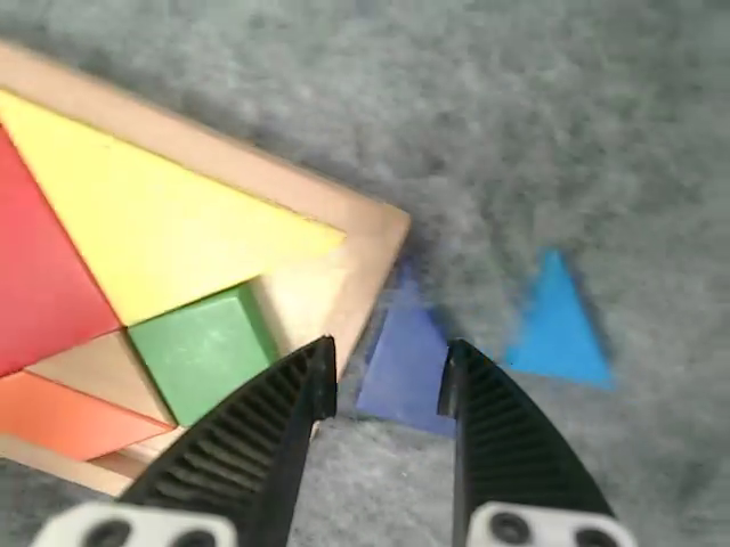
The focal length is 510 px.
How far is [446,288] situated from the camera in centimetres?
15.1

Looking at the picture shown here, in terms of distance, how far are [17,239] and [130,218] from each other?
0.110 feet

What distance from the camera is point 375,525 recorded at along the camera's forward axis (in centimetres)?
18.0

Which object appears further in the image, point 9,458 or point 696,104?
point 9,458

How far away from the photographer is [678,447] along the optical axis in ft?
0.54

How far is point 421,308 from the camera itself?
15.3 centimetres

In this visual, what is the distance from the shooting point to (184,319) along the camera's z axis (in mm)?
148

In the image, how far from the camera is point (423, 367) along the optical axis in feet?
0.52

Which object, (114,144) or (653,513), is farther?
(653,513)

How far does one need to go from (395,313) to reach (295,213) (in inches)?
1.67

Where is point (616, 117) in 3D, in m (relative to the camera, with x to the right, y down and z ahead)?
(0.062, -0.040, 0.134)

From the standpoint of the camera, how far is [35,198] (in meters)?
0.14

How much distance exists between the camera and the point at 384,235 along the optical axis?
14.0 cm

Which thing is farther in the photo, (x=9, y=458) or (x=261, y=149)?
(x=9, y=458)

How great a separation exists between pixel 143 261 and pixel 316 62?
0.235 feet

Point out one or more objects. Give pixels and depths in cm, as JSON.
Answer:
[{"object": "light blue triangle", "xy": [558, 325], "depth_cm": 15.3}]

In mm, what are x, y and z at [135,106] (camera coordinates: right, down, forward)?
(-62, -43, 132)

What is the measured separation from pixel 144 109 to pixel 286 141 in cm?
3.6
